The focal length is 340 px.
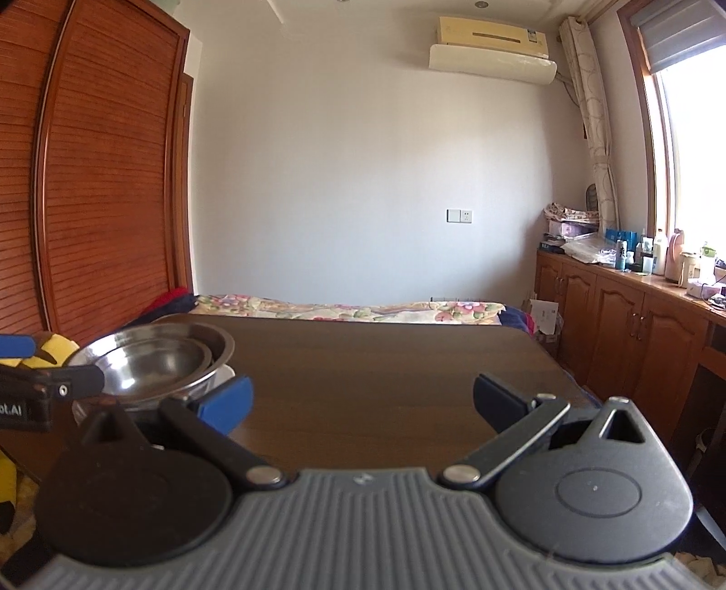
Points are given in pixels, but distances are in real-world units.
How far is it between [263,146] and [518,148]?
1804 millimetres

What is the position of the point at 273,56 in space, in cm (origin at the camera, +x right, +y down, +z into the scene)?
(-68.6, -182.5, 197.0)

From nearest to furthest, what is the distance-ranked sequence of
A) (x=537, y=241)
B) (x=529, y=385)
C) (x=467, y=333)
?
(x=529, y=385) < (x=467, y=333) < (x=537, y=241)

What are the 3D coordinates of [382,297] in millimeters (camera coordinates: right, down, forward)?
(118, -16, 2341)

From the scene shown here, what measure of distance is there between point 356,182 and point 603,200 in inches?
64.46

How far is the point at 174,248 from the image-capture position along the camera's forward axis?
1.341m

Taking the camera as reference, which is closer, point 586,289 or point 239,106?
point 586,289

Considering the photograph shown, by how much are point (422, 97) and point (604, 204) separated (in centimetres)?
139.7

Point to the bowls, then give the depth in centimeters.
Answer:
(154,359), 27.9 centimeters

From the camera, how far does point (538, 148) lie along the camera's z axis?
199.2 cm

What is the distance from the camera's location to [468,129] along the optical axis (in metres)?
2.017

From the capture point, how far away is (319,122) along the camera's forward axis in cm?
208.4

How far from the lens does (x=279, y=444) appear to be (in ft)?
0.880

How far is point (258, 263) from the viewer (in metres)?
2.354

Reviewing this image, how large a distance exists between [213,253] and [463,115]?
2.072 m

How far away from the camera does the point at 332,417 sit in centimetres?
31.2

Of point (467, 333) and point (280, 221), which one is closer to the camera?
point (467, 333)

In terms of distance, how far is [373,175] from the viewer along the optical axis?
7.052ft
